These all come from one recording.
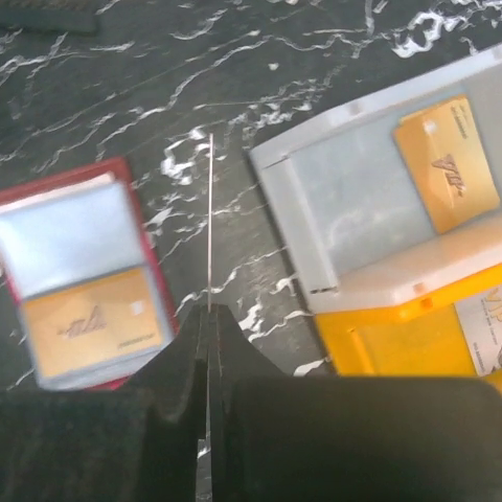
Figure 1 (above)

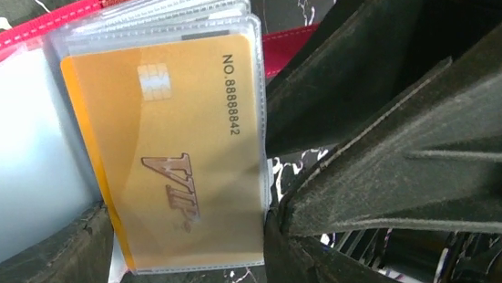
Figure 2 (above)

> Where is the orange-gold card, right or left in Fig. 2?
left
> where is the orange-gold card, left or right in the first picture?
right
